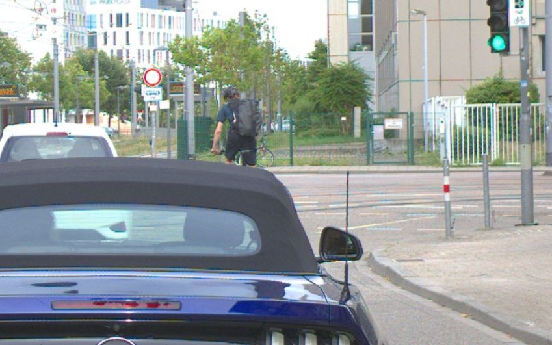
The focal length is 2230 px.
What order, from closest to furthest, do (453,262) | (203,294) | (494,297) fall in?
(203,294) → (494,297) → (453,262)

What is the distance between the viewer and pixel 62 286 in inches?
277

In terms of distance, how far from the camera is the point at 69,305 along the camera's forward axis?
6.70 meters

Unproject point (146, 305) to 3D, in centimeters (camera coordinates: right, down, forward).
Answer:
(-39, 39, 664)

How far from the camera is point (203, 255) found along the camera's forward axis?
720 centimetres

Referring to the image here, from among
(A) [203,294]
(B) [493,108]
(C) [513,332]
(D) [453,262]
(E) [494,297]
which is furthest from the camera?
(B) [493,108]

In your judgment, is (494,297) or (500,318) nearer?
(500,318)

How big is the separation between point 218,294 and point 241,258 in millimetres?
1134

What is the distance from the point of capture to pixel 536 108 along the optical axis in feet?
243

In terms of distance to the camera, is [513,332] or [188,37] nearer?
[513,332]

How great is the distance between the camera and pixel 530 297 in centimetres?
1880

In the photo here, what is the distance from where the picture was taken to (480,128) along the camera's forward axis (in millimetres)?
71781

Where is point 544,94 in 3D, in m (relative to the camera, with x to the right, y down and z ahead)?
(8.87, -2.56, 74.22)

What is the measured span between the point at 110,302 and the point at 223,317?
1.20ft

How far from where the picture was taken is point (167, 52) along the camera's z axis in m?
72.0

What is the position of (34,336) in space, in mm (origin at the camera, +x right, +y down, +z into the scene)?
(-718, 483, 6599)

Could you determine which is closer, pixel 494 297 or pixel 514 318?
pixel 514 318

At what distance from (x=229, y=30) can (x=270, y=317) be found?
70619mm

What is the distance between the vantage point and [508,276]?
21501mm

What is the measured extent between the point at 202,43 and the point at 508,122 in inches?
438

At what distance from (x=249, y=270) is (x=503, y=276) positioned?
1439 centimetres

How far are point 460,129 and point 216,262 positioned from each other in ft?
211

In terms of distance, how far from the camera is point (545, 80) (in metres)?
74.8
